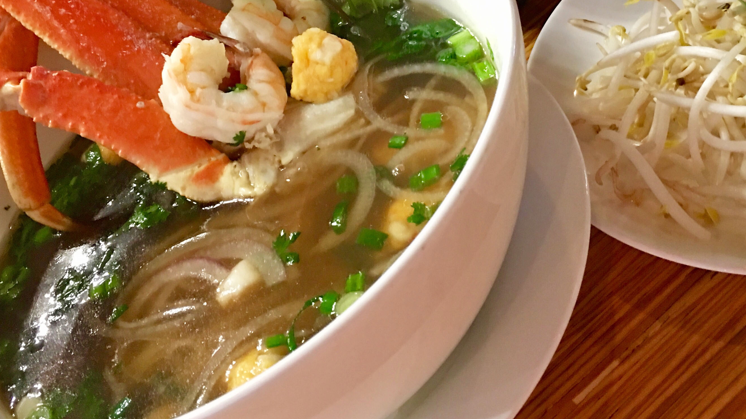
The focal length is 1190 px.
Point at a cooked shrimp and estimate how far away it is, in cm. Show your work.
Location: (208, 96)
Edges: (163, 75), (283, 109)
Size in pixels = sqrt((283 - 163)^2 + (109 - 75)^2) = 125 px
True size ≈ 4.7 cm
Depth = focal length * true size / size in pixels = 1190 * 4.7 / 125 = 44.7 cm
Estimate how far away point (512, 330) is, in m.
0.369
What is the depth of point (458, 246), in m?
0.344
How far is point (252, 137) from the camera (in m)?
0.457
